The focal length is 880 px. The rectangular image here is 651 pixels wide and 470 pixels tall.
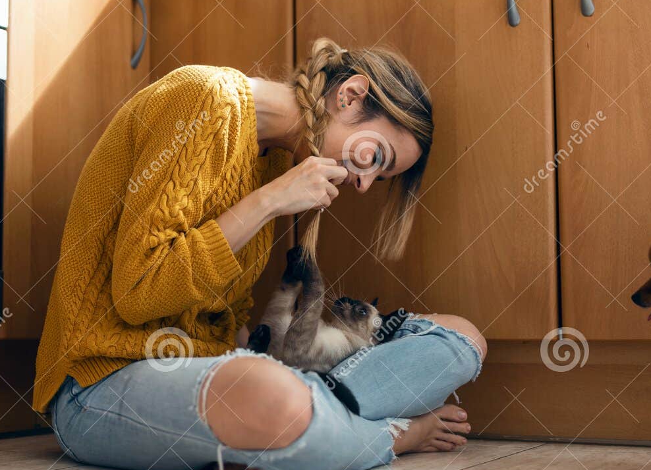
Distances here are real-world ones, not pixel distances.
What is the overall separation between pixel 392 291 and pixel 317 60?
19.2 inches

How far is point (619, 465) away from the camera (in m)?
1.41

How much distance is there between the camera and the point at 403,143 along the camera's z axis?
1520 millimetres

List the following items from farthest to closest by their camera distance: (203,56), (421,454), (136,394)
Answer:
(203,56)
(421,454)
(136,394)

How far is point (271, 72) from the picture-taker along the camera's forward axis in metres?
1.82

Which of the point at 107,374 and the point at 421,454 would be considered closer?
the point at 107,374

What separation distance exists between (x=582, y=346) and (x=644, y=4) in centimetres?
61

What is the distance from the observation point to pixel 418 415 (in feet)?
5.01

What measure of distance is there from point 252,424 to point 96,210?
0.44 metres

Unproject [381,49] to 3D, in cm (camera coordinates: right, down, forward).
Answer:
(10, -34, 164)

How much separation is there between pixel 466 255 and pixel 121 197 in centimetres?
68

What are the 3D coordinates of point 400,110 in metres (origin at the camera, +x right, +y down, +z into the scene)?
(0.13, -0.21, 1.50)

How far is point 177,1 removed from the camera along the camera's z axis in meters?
1.93

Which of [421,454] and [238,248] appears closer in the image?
[238,248]

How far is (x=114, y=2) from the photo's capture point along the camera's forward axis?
187 cm

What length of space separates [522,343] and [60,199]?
939 mm

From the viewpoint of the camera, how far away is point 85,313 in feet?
4.26

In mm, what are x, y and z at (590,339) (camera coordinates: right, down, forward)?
(471, 189, 1607)

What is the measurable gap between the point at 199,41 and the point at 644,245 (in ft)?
3.24

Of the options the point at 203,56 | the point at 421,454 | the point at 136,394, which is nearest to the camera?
the point at 136,394

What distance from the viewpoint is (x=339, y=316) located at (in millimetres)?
1555

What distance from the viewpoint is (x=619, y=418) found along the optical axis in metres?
1.69
